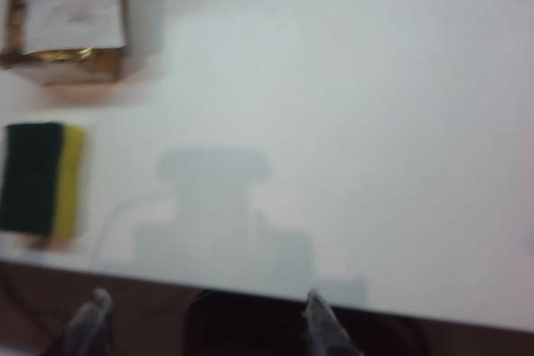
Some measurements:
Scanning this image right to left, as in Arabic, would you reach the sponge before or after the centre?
after
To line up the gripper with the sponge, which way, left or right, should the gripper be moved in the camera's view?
left
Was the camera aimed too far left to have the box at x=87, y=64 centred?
no
